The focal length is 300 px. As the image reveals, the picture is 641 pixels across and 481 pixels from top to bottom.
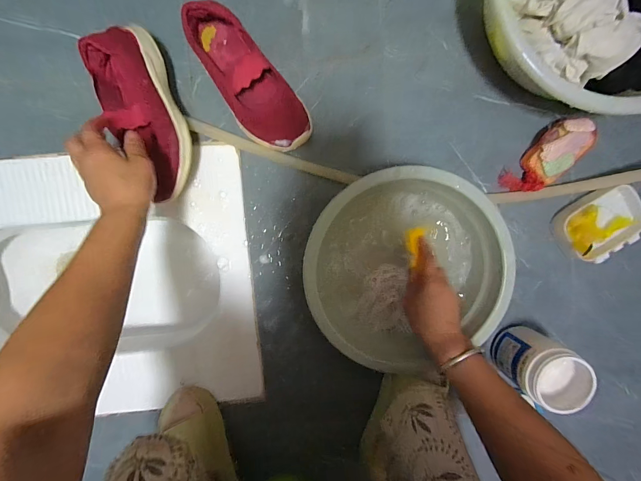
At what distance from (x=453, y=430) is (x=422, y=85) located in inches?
18.36

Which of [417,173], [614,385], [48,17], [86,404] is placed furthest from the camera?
[614,385]

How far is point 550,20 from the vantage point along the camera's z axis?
1.238 ft

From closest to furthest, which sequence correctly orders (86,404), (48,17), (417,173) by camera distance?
(86,404) < (417,173) < (48,17)

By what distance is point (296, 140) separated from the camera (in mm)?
440

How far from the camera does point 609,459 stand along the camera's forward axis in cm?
56.7

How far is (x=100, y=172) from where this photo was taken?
0.332 meters

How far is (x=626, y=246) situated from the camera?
48.8 cm

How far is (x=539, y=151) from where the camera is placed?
459 mm

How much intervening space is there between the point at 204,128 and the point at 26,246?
47.0cm

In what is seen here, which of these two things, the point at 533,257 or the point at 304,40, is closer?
the point at 304,40

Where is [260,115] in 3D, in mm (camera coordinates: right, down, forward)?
(-86, -181, 435)

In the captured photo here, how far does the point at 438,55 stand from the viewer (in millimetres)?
468

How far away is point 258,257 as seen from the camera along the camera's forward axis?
49.9 centimetres

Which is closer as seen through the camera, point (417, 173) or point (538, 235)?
point (417, 173)

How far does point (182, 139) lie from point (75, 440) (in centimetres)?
35.4

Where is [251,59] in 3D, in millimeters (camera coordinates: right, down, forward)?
(-92, -241, 401)

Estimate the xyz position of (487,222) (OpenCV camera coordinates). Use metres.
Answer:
(0.224, -0.024, 0.404)

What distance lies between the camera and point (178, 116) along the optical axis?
42.2cm

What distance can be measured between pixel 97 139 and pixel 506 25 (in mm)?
501

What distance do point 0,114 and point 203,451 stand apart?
62.1 cm

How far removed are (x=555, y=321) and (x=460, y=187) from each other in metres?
0.327

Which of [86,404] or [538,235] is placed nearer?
[86,404]
